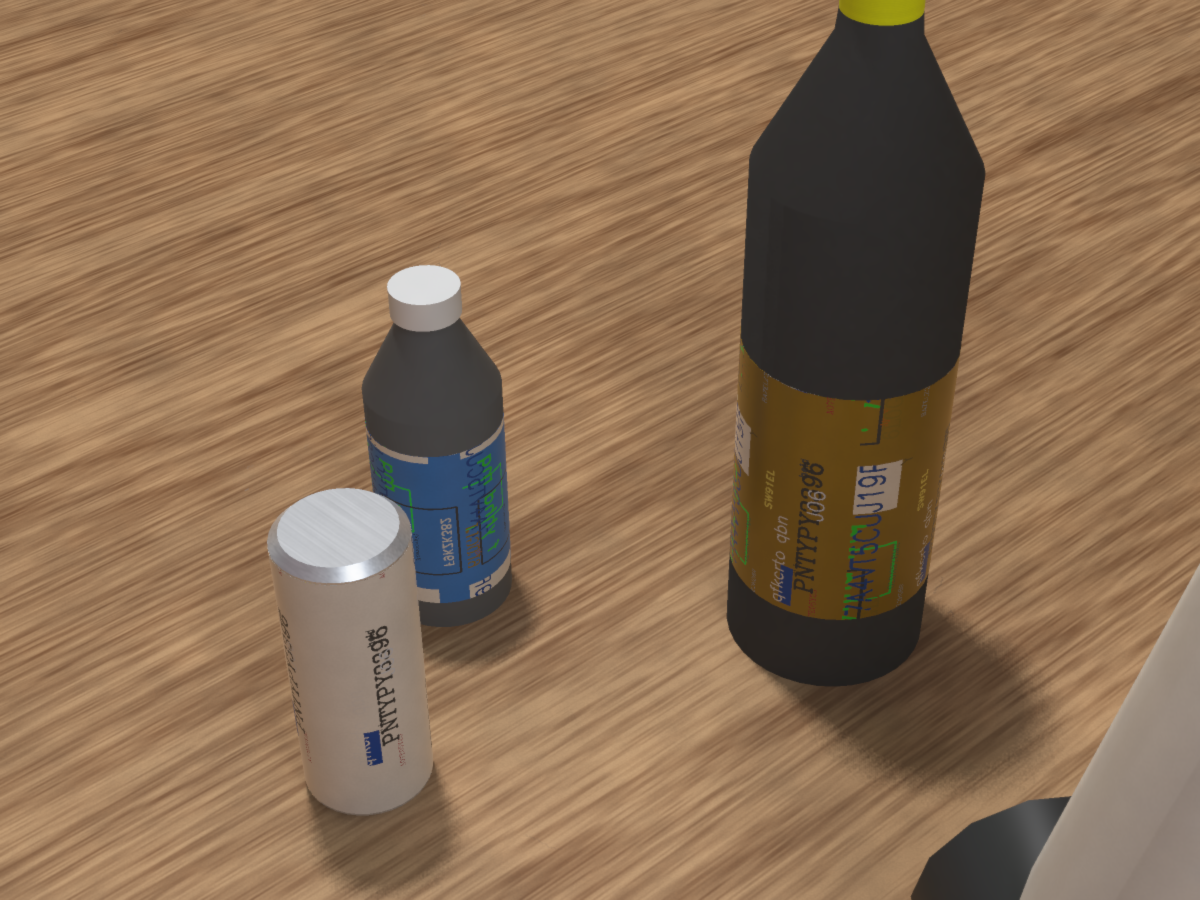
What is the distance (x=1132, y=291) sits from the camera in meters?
1.023

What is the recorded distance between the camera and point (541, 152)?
115.7cm

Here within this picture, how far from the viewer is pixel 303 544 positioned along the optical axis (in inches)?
25.59

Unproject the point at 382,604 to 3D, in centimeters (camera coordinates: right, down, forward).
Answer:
(-8.0, 5.7, 65.4)

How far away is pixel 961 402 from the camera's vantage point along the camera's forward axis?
94.0 cm

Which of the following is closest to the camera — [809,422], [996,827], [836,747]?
[996,827]

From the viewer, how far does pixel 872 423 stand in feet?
2.260

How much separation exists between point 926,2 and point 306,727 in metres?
0.856

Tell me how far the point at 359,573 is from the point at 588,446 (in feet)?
0.941

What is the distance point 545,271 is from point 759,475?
35.0cm

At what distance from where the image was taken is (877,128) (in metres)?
0.628

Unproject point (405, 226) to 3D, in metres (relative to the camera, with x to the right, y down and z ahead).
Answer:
(-0.118, -0.136, 1.085)

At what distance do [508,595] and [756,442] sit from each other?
16.4cm

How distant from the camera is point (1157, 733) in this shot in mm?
391

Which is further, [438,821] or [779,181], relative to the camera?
[438,821]

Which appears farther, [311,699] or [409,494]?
[409,494]

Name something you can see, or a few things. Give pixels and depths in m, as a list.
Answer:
- bottle [849,351]: 0.668 m

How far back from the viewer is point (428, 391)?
0.735 m
